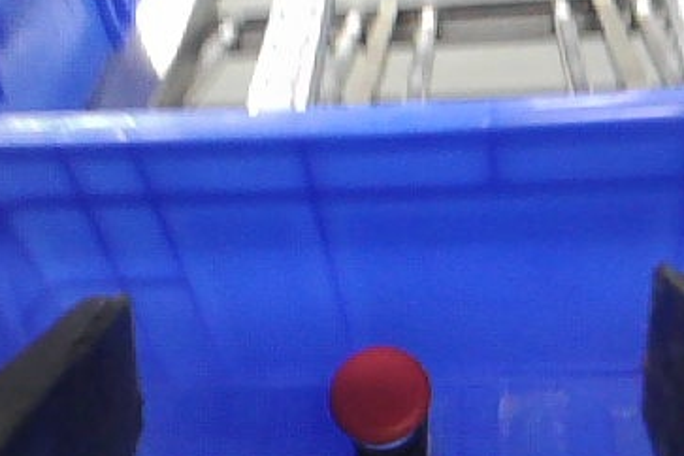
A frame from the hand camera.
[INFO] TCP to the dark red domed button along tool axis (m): 0.193
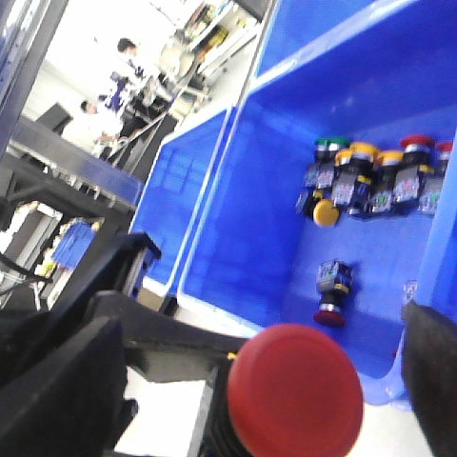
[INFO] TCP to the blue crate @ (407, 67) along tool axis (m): 0.417
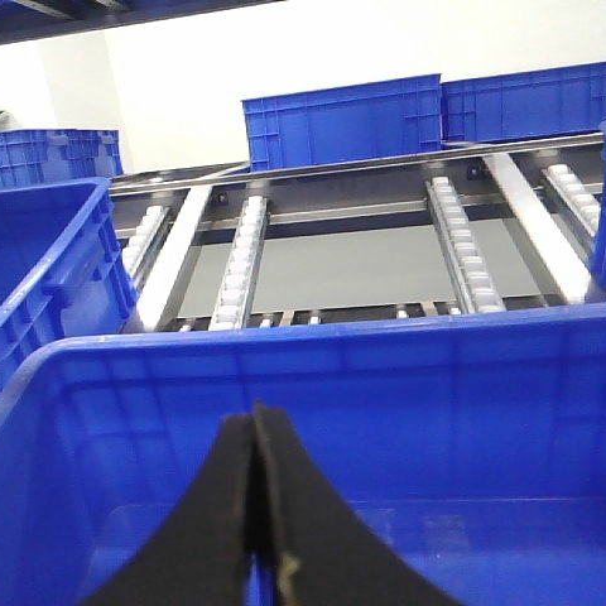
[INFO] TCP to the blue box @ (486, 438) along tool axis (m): 0.270
